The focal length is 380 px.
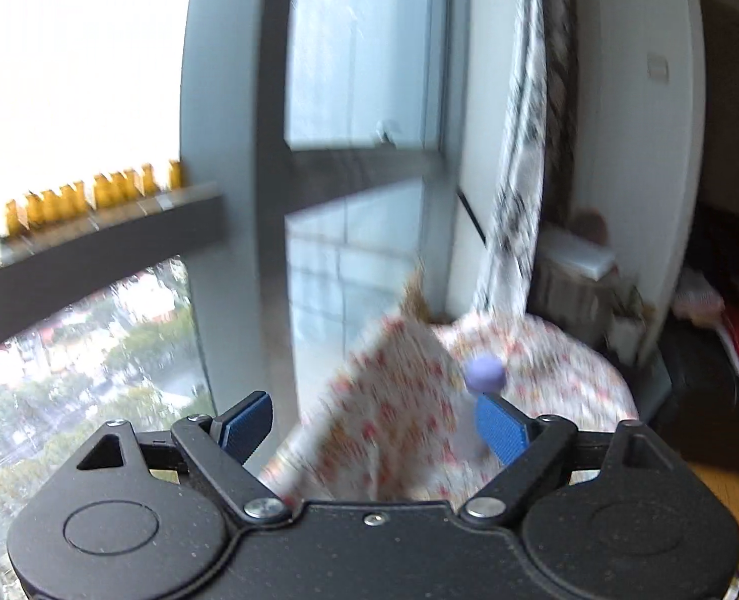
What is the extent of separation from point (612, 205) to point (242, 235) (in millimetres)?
1233

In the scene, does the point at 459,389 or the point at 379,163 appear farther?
the point at 379,163

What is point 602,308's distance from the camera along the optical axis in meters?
0.99

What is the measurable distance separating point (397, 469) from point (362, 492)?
124 millimetres

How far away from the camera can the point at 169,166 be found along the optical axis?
1.254 feet

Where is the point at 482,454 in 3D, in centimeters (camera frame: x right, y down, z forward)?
(18.6, 25.4, 56.3)

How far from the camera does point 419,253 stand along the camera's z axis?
5.074ft

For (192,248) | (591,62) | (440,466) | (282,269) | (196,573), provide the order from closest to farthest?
(196,573) < (192,248) < (282,269) < (440,466) < (591,62)

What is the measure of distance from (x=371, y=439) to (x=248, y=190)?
1.052 feet

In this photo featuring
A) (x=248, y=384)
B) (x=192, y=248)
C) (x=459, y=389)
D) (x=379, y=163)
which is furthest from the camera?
(x=379, y=163)

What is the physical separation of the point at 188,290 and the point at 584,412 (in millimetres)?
734

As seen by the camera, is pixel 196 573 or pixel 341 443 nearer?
pixel 196 573

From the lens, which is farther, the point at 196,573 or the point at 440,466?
the point at 440,466

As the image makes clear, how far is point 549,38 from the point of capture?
0.75 m

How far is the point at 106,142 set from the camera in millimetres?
322

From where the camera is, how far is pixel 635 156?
3.217 feet

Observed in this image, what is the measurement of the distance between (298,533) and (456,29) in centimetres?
153.1

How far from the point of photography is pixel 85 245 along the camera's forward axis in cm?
26.3

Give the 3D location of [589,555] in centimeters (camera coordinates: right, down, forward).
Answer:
(3.6, 4.1, 4.2)

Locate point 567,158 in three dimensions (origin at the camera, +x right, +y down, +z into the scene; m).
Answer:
(0.689, -0.500, 1.117)

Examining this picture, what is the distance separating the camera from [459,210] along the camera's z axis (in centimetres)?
141.0

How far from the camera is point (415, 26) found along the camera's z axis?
109.0 centimetres

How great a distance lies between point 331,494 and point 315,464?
0.04m
